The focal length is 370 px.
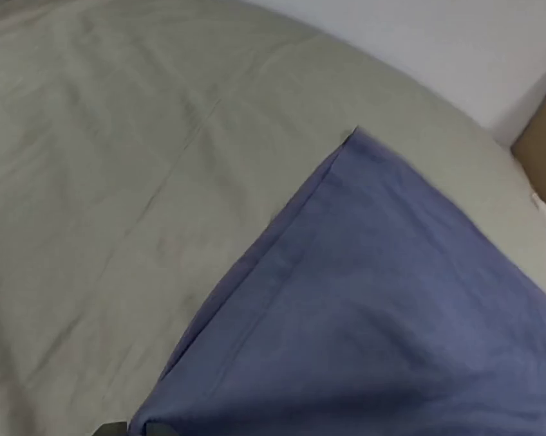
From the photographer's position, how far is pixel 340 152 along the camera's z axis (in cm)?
42.5

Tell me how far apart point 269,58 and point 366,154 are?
0.834ft

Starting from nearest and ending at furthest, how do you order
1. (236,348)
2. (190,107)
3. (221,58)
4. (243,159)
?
(236,348) < (243,159) < (190,107) < (221,58)

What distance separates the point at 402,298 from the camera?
0.291 metres

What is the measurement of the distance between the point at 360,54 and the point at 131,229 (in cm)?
92.8

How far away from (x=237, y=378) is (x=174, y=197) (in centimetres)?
13.7

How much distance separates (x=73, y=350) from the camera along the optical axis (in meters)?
0.151

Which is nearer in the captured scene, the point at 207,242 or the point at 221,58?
the point at 207,242

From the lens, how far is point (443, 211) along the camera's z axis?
0.440m

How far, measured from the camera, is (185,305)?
0.200 meters

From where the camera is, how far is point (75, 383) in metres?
0.140

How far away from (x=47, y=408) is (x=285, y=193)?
24.8 cm

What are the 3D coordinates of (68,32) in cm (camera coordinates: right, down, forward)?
(-25.5, -27.2, 41.4)

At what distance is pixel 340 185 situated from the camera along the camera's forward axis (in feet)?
1.218

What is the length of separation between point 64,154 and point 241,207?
0.469 feet

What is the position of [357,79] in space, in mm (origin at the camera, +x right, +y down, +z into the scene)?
(183, -274, 715)

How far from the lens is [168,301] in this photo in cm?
19.7

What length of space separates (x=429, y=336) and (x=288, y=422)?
0.491 feet

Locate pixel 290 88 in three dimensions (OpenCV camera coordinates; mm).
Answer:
(33, -182, 512)

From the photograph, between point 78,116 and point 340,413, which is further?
point 78,116

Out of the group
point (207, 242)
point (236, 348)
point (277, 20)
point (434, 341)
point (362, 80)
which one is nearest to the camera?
point (236, 348)

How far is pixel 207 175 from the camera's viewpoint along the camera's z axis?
0.292 metres

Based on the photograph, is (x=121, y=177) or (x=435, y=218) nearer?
(x=121, y=177)
